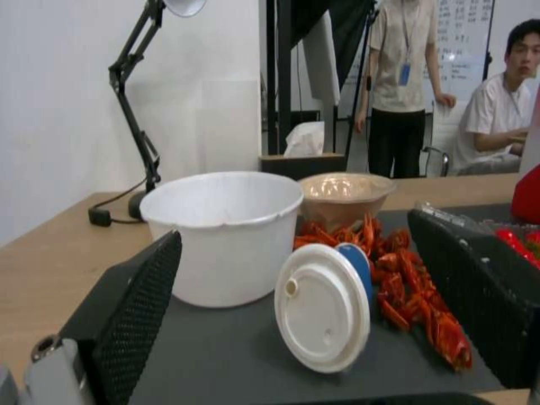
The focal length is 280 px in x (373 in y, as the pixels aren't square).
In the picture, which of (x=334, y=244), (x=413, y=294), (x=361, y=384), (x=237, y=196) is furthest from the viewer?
(x=237, y=196)

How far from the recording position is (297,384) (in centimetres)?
24.1

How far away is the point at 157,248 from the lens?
0.098 meters

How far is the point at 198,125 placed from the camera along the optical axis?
0.784m

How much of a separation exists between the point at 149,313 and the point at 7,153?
987 millimetres

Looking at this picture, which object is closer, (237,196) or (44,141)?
(237,196)

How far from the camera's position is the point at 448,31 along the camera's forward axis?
8.057ft

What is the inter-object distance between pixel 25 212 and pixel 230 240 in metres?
0.850

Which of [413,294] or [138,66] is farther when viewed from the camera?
[138,66]

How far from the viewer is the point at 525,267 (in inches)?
2.99

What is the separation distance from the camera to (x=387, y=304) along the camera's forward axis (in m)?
0.293

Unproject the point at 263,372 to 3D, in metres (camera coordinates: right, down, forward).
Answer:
(-0.006, 0.115, 0.253)

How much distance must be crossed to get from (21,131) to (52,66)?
0.169m

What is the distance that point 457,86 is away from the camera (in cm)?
257.2

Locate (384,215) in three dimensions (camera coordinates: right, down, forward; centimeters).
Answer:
(24.2, 1.4, 57.7)

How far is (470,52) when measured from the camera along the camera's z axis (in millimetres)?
2506

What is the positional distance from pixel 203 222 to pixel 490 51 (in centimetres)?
317.1
